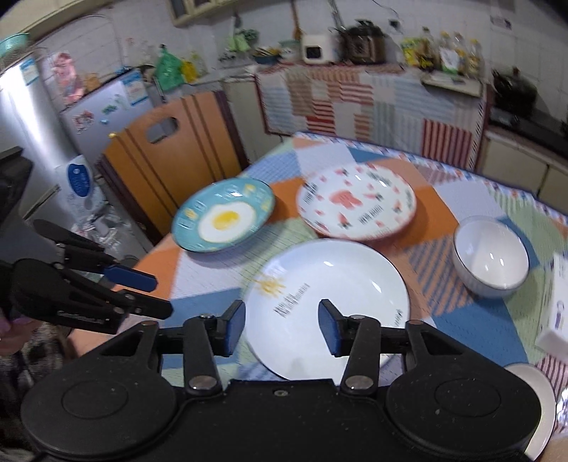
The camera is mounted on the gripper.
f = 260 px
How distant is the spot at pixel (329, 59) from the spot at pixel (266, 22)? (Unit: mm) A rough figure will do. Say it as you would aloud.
seven hundred fifty-four millimetres
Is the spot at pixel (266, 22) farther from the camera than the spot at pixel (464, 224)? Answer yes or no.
yes
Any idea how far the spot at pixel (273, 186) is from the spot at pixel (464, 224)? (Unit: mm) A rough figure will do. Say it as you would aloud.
three hundred seventy-one millimetres
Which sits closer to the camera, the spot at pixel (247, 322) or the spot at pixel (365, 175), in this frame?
the spot at pixel (247, 322)
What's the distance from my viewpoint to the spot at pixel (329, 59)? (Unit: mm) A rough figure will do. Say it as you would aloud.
one thousand two hundred fifty-three millimetres
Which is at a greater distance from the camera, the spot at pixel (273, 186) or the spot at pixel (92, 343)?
the spot at pixel (273, 186)
